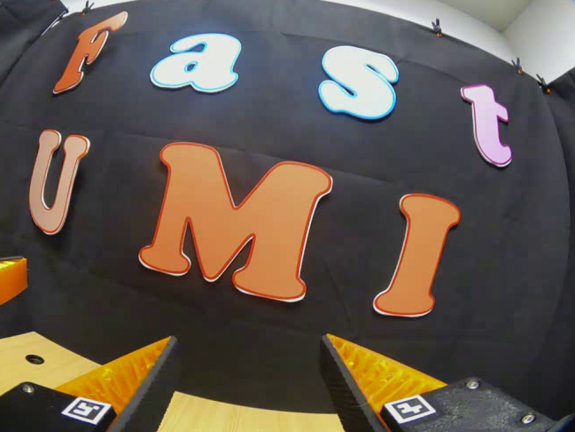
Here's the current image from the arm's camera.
Tell me the distance from the viewpoint to the spot at (153, 163). In centimeters, please.
Answer:
Around 61.9cm.
Tell me the distance from the viewpoint to the black cloth wall at (297, 315). In centimeters, please.
Answer:
Around 61.6cm.
Tell me the distance from the viewpoint to the spot at (331, 134). In centimeters, please.
Answer:
Around 66.1cm.
Tell me the distance from the viewpoint to the spot at (112, 191). In centimeters, please.
Answer:
Around 61.0cm.
